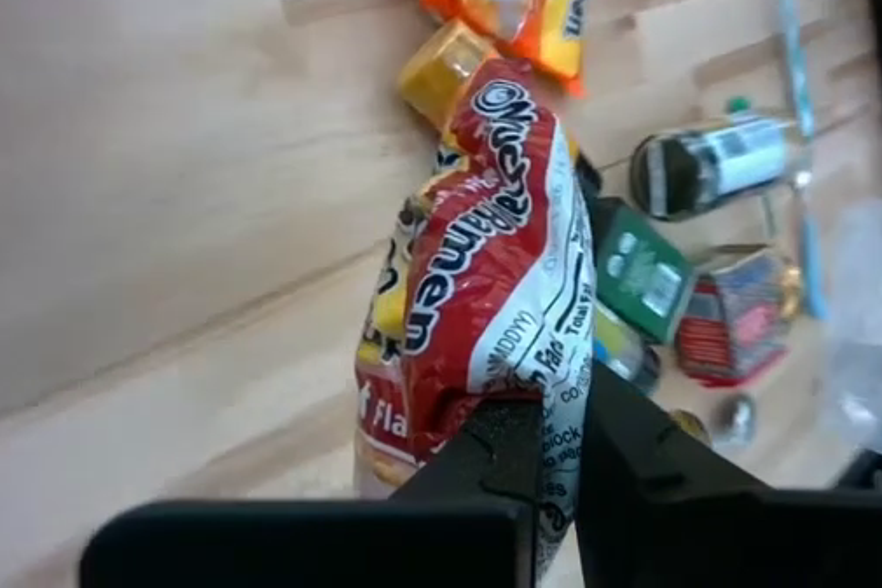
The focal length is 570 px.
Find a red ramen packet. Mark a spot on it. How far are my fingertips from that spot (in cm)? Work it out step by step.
Where the fingertips would meet: at (543, 378), depth ≈ 11.0 cm
Red ramen packet: at (491, 334), depth ≈ 8.4 cm
Ahead = object depth − fingertip depth = 8.4 − 11.0 = -2.6 cm
Right of the fingertips ≈ -1.0 cm
Down from the fingertips ≈ -1.1 cm
Distance = √(ahead² + right² + down²) = √((-2.6)² + (-1.0)² + (-1.1)²) = 3.0 cm
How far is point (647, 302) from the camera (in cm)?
34.4
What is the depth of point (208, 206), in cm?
24.0
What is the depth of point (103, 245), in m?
0.220
